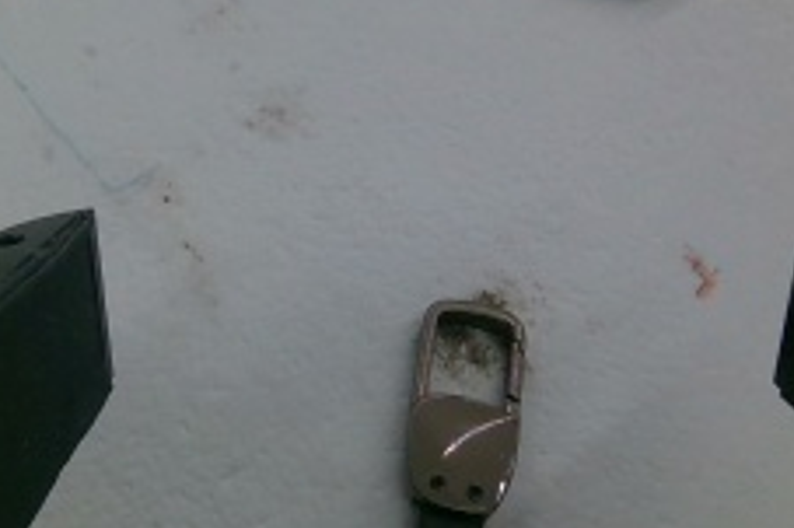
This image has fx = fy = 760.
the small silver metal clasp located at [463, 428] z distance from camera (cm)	14.0
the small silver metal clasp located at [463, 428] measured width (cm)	2.0
